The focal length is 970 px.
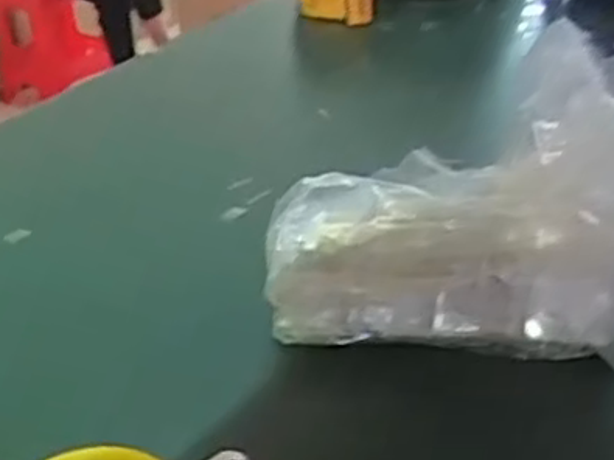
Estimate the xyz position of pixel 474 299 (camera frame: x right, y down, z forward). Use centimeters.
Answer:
(14.4, 6.0, 85.4)

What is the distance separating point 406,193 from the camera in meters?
1.029

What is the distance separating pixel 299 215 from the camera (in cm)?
97.1

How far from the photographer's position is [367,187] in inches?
40.87

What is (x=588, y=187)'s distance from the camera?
3.097 ft

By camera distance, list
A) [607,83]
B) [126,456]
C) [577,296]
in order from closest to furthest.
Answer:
[126,456], [577,296], [607,83]

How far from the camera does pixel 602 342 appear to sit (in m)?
0.827

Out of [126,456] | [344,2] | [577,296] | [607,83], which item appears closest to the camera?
[126,456]

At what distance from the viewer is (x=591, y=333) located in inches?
32.56

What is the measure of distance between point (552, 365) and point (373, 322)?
154mm

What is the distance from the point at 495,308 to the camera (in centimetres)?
85.1

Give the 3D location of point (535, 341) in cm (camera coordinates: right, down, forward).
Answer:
(19.2, 9.4, 84.3)

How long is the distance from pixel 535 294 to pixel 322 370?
0.197 metres

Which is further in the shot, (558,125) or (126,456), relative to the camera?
(558,125)

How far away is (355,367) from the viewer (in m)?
0.880

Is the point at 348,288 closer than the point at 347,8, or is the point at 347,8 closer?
the point at 348,288

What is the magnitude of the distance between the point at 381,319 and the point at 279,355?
0.102 meters

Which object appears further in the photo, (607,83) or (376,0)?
(376,0)

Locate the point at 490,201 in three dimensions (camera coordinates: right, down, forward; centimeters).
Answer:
(18.0, -2.8, 98.7)

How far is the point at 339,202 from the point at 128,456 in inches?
15.88

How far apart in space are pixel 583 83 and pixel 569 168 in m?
0.078

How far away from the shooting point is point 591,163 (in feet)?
3.062

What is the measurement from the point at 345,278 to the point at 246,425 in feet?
0.532
